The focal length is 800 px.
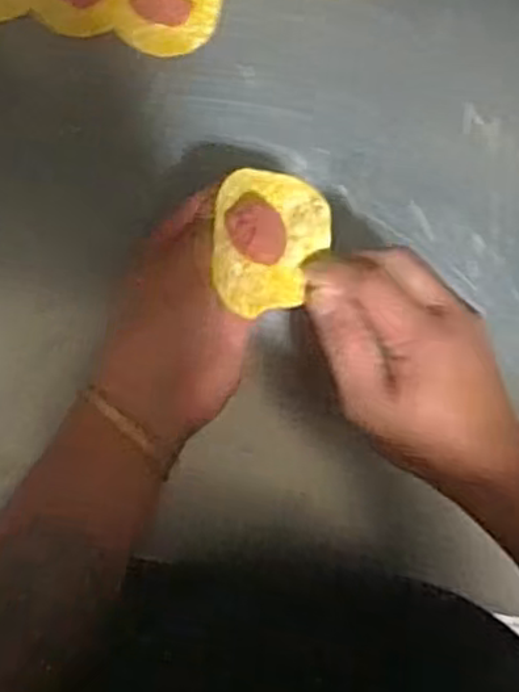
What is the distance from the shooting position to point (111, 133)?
534 mm

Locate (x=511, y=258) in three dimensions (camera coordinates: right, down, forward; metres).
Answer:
(0.174, -0.064, 0.587)

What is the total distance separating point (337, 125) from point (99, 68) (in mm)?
175

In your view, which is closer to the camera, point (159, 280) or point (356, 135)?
point (159, 280)

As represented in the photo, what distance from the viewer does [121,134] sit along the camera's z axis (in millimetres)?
535

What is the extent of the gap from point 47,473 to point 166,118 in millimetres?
262

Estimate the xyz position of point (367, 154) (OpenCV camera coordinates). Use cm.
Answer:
(7.7, -13.7, 57.1)

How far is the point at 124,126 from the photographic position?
0.54m

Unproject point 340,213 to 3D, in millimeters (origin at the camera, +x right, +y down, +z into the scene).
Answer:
(57, -94, 568)

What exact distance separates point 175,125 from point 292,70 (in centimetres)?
9.5

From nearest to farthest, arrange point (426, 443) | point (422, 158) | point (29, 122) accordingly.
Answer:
point (426, 443) < point (29, 122) < point (422, 158)

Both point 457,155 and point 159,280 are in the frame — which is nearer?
point 159,280

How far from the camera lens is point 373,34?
0.57m

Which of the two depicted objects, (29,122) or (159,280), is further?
(29,122)

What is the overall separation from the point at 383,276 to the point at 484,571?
23.0cm

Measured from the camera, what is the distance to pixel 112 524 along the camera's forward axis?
41.2 centimetres

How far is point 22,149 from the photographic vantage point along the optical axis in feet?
1.72

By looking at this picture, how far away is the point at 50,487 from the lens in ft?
1.31

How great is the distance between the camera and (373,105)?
1.877ft

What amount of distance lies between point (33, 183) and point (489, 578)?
1.267 feet

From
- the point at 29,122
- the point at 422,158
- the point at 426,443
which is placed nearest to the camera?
the point at 426,443

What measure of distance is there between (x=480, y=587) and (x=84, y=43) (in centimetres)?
44.0

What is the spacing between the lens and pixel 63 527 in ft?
1.32
